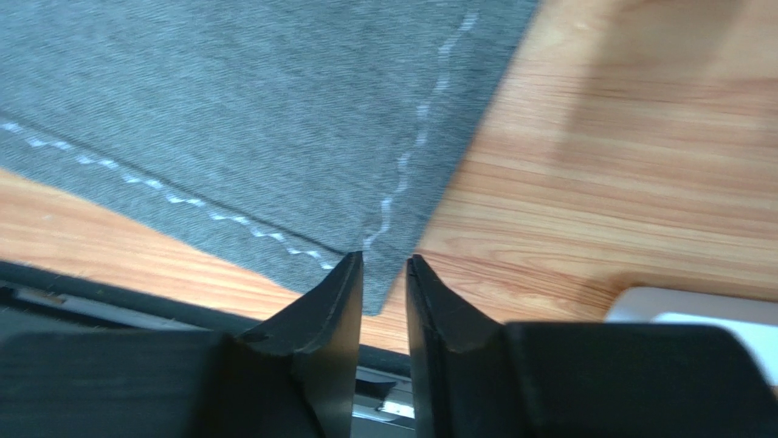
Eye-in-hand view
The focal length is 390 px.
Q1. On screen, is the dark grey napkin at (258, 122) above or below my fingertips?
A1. above

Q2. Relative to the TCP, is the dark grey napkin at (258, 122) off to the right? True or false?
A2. false

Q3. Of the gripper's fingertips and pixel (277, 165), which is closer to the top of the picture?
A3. pixel (277, 165)

